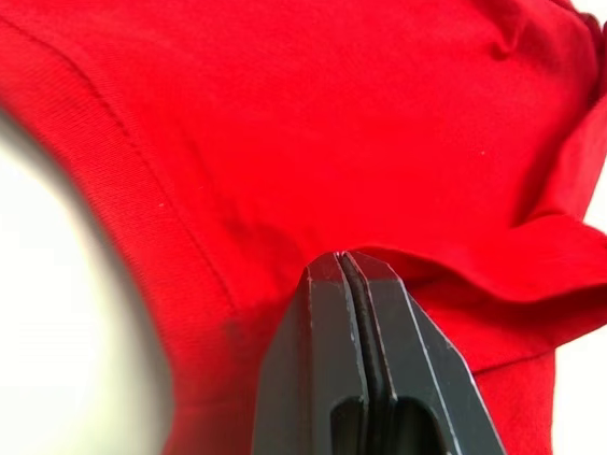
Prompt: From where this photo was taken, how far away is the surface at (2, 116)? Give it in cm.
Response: 8.3 cm

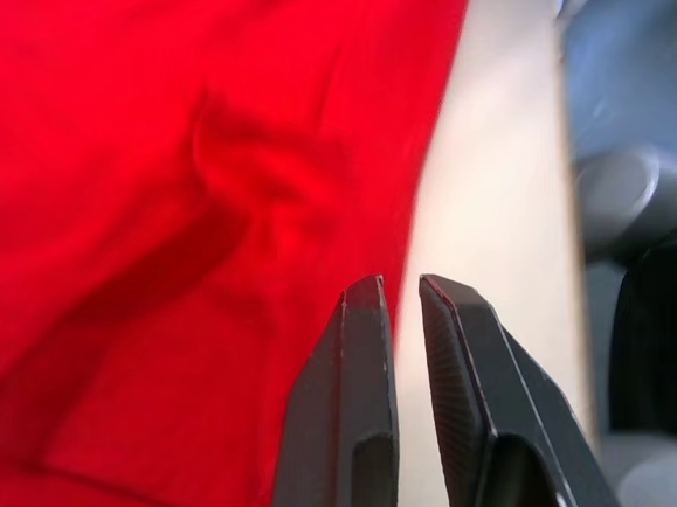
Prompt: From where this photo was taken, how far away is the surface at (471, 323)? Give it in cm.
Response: 7.2 cm

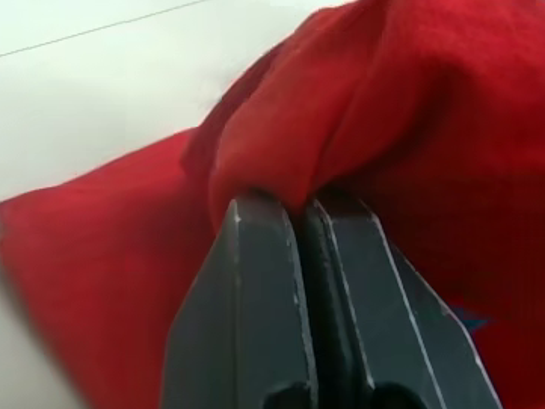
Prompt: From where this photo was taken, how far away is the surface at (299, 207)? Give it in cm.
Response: 8.7 cm

